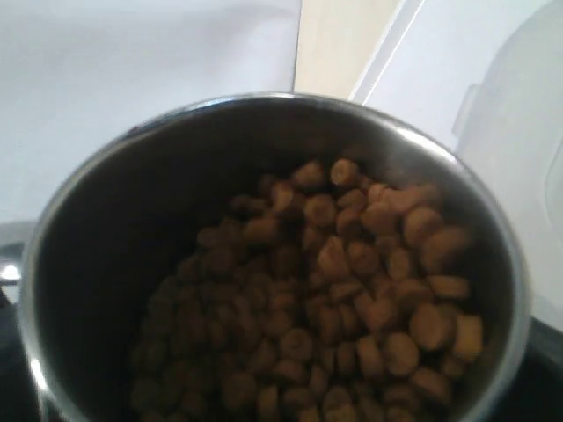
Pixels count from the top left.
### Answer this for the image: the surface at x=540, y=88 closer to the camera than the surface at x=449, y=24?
Yep

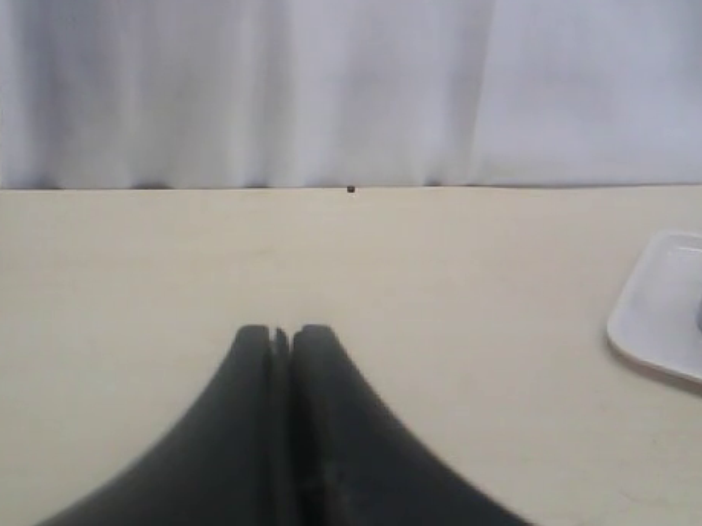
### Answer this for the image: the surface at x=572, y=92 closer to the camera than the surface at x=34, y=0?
Nope

